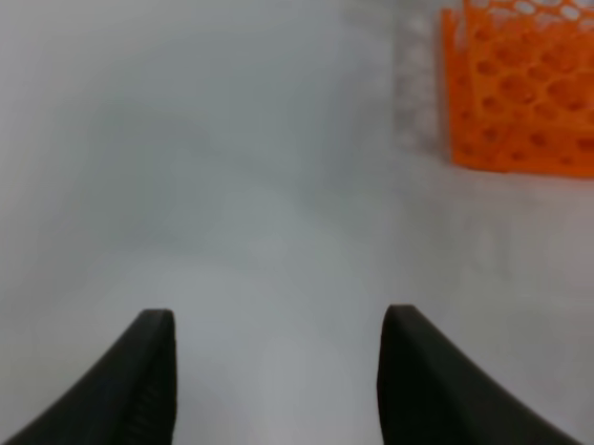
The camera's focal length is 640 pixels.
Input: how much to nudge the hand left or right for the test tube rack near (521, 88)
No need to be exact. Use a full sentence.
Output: Centering the tool tip on the test tube rack near (521, 88) calls for a sideways translation of 174 millimeters to the right.
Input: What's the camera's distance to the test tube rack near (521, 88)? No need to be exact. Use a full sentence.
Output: Relative to the camera, the test tube rack near (521, 88) sits at a depth of 441 millimeters.
